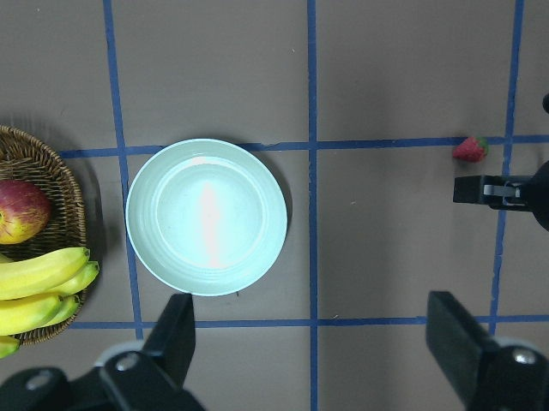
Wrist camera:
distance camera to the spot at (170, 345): 5 in
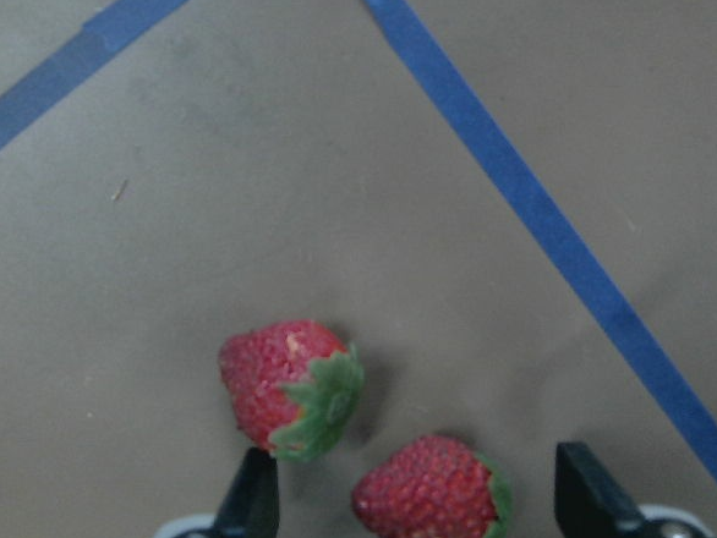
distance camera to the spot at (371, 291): 6 in
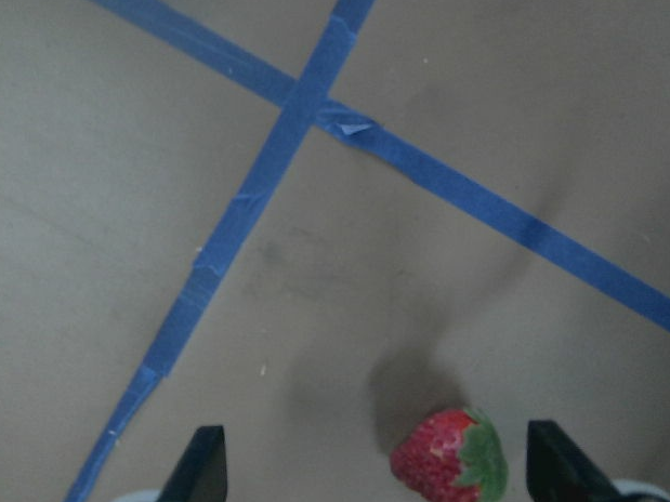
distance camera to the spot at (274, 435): 7 in
